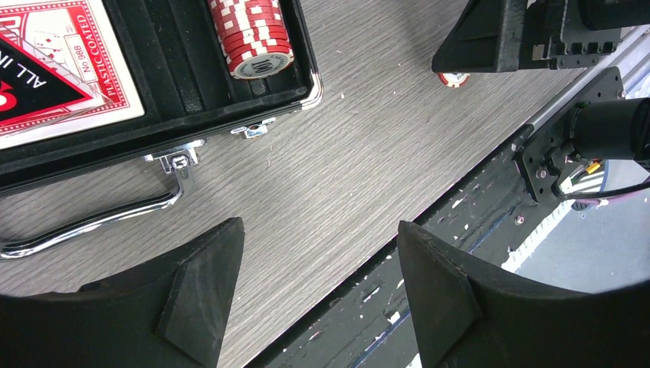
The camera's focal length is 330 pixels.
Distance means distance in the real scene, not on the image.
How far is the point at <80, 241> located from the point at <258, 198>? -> It comes to 10.9 centimeters.
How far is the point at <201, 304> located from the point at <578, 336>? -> It comes to 9.1 centimeters.
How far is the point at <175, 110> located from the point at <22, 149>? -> It comes to 7.3 centimeters.
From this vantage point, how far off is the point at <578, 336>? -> Around 4.8 centimeters.
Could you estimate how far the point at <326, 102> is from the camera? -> Somewhere near 25.3 centimeters.
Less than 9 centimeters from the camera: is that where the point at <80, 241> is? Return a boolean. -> False
